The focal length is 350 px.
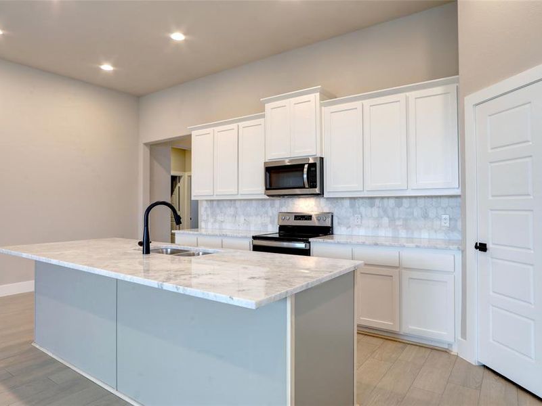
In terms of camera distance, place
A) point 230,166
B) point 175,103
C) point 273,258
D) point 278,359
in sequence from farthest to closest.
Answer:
point 175,103
point 230,166
point 273,258
point 278,359

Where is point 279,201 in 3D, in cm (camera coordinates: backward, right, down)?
(-456, 11, -1)

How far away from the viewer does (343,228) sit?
13.0ft

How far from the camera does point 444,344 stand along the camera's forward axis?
2925 millimetres

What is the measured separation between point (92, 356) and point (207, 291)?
159 centimetres

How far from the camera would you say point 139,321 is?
2.08 metres

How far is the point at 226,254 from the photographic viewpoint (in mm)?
2415

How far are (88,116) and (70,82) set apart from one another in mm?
540

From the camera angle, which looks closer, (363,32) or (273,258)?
(273,258)

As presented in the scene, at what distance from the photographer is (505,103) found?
2450 mm

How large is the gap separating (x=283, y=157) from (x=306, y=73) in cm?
114

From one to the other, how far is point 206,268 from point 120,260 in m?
0.62

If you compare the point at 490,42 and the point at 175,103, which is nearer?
the point at 490,42

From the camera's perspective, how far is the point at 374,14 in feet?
11.8

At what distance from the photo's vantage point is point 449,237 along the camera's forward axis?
130 inches

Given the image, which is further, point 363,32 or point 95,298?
point 363,32

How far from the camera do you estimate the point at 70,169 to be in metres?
5.40

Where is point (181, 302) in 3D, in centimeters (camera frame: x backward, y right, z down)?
(-187, -47, 53)

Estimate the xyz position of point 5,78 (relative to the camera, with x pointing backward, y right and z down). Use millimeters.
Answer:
(-4718, -3555, -1671)

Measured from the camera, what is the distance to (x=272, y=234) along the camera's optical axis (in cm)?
417

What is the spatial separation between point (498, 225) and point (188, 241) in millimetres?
3669

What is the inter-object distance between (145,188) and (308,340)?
5.41m

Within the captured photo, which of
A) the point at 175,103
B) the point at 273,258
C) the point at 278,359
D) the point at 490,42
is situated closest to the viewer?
the point at 278,359
